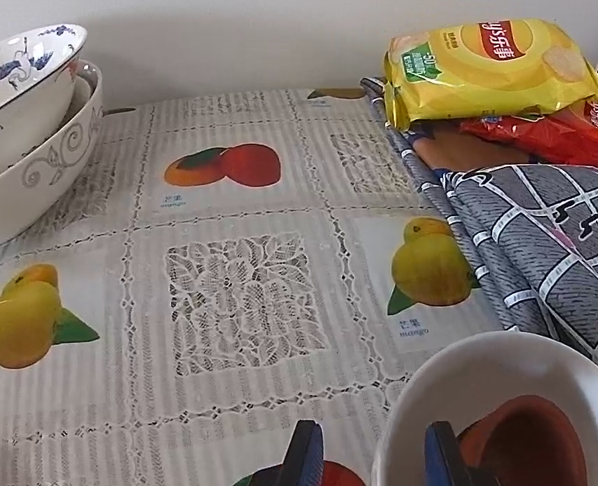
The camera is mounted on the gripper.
The z-distance from the camera to point x=499, y=157 is thirty-four centimetres.
The z-distance from the camera to point x=517, y=196 is twenty-four centimetres.
The z-distance from the camera to point x=424, y=109 is thirty-two centimetres.
The z-distance from the camera to point x=592, y=33 is forty-two centimetres.
The z-distance from the camera to point x=228, y=104 is thirty-eight centimetres.
